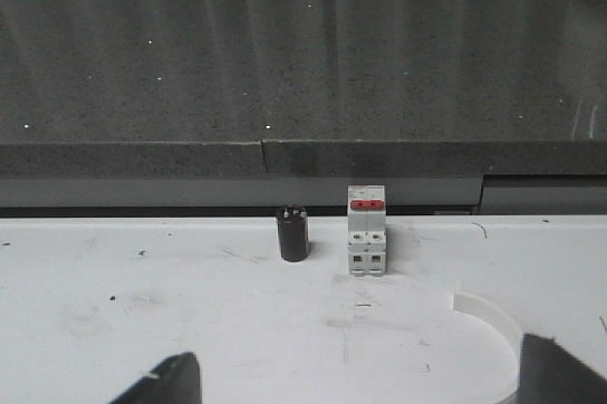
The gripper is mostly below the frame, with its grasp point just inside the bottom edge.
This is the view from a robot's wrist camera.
<question>Tell me whether the jaws would still fall short of the breaker once pushed 64 cm along their axis. Answer yes or no.</question>
<answer>no</answer>
